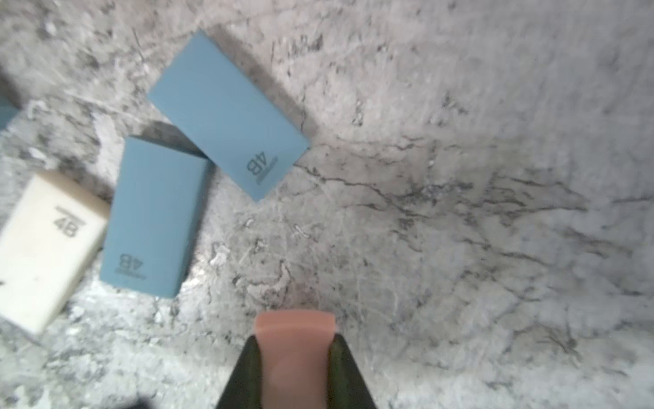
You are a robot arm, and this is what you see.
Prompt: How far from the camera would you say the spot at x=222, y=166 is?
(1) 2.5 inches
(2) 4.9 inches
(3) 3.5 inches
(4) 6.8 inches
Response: (3) 3.5 inches

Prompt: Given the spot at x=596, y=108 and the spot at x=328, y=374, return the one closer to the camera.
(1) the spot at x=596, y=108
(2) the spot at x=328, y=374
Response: (2) the spot at x=328, y=374

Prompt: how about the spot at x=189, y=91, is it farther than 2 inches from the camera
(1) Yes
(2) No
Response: (1) Yes

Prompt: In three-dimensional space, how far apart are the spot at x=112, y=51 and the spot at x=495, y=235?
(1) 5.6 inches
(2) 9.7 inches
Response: (1) 5.6 inches

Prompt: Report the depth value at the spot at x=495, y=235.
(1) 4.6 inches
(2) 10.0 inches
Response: (1) 4.6 inches

